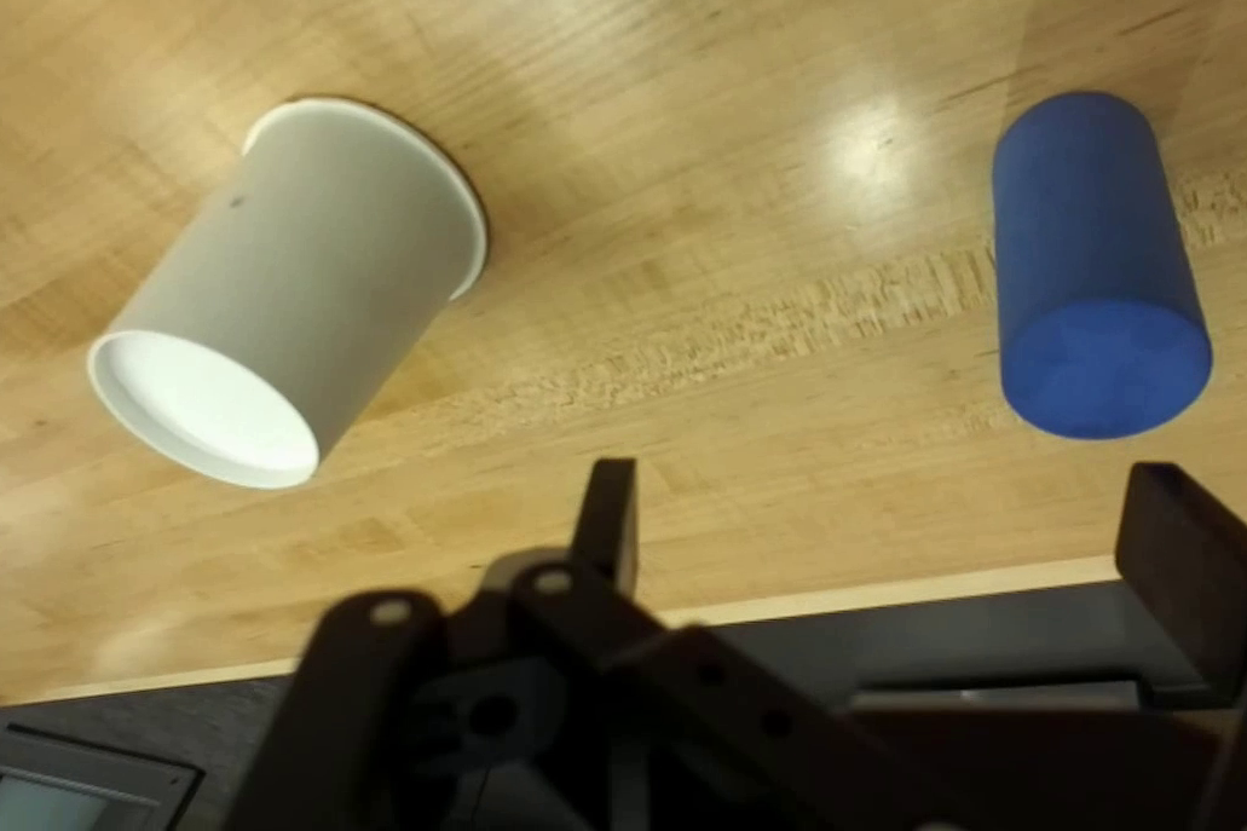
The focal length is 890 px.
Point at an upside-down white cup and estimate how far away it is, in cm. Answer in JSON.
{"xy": [295, 275], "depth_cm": 21.8}
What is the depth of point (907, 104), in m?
0.218
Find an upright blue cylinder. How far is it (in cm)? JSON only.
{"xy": [1087, 252], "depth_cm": 16.6}
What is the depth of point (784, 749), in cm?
8.0
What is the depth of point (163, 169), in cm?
28.4
